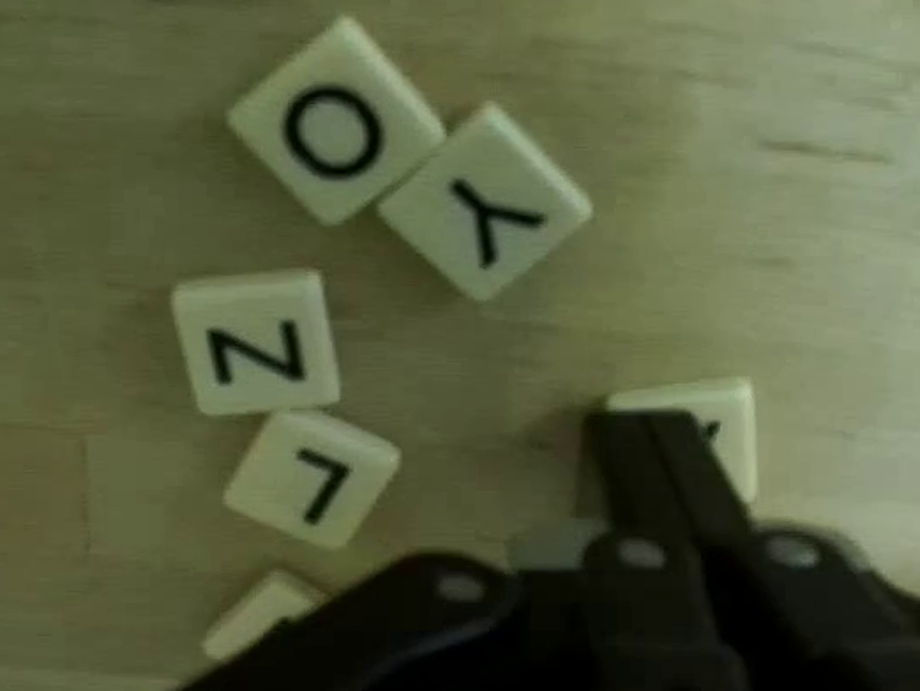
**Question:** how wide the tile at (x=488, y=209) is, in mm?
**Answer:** about 19mm

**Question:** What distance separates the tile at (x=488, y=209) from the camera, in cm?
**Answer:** about 15.4cm

